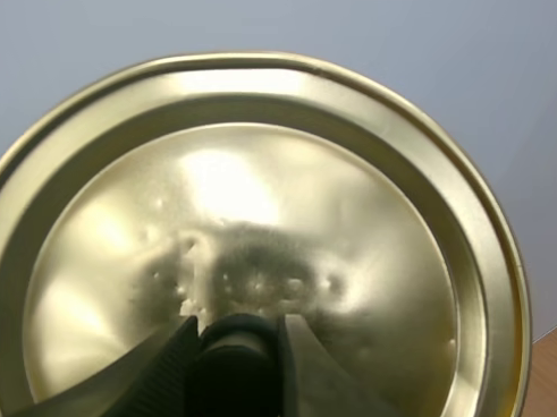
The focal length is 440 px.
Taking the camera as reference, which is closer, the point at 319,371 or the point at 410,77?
the point at 319,371

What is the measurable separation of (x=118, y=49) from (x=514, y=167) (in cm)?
34.5

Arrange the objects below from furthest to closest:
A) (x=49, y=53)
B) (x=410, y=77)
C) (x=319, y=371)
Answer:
(x=410, y=77), (x=49, y=53), (x=319, y=371)

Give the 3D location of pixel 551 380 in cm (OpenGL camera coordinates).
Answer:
(33.9, -21.3, -52.8)

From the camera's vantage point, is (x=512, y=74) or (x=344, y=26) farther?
(x=512, y=74)

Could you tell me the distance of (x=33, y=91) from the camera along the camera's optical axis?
0.254 meters

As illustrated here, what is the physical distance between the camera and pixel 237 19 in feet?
0.882

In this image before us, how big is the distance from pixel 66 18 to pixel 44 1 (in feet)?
0.040

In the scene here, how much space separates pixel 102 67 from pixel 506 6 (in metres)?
0.283

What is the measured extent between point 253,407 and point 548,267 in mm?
507

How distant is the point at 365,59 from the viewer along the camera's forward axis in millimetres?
304

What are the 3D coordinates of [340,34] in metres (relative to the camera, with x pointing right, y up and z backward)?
(0.041, 0.114, -0.292)

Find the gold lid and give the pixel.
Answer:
(234,248)

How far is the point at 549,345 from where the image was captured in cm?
55.9

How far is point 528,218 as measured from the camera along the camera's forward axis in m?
0.443

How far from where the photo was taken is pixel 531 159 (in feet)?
1.324

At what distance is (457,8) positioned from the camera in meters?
0.310

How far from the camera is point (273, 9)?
0.273 m
